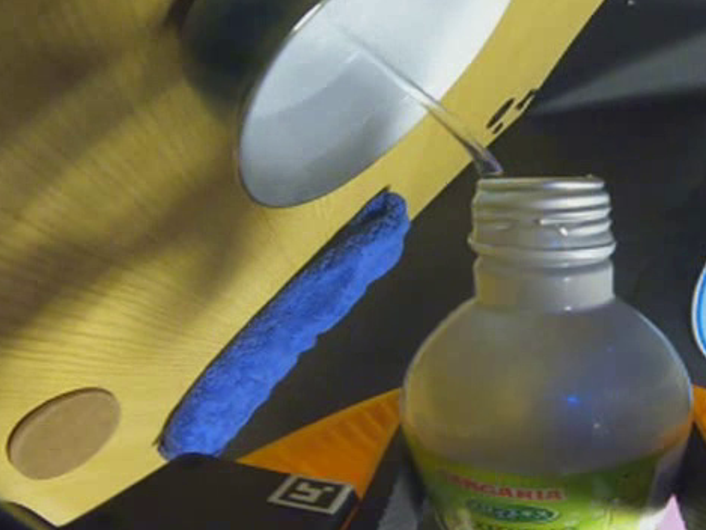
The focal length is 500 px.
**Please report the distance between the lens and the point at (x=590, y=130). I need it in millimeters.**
The point at (x=590, y=130) is at a depth of 548 millimeters.

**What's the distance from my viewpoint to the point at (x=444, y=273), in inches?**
From the viewpoint of this photo, the point at (x=444, y=273) is 21.9 inches away.

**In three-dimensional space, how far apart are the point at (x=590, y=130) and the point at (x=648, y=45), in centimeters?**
The segment joining the point at (x=590, y=130) and the point at (x=648, y=45) has a length of 16.4 centimeters.

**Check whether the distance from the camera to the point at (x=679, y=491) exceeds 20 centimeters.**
no

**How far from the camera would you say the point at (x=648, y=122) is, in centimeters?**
The range from the camera to the point at (x=648, y=122) is 50.1 centimeters.

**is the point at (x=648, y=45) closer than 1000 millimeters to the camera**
yes

